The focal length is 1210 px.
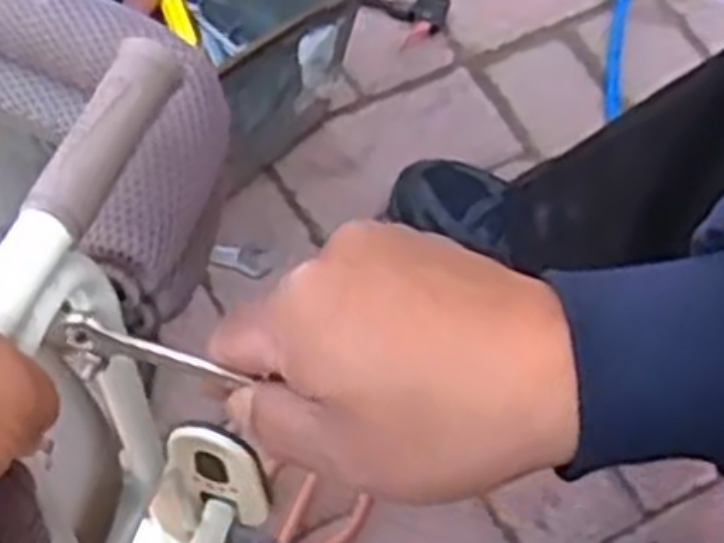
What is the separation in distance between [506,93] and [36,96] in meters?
0.605

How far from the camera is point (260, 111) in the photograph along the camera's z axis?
856mm

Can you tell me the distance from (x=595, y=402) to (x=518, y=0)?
782 millimetres

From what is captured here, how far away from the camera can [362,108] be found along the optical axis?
1.028 m

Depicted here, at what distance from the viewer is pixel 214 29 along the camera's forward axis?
3.340 feet

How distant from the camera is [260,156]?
3.251ft

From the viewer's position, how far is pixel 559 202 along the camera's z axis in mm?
774

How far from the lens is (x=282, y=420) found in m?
0.388

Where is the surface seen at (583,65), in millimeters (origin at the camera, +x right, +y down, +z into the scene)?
(184, -174, 1081)

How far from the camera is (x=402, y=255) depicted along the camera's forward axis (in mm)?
385

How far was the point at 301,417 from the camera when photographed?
379mm

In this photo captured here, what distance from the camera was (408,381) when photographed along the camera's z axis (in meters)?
0.361

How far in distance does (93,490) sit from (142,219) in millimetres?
177

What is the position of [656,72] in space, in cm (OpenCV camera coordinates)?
(24.3, -16.6, 107.8)

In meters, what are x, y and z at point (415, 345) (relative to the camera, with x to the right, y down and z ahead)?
(0.015, 0.022, 0.362)

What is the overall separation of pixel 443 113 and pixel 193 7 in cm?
22.5
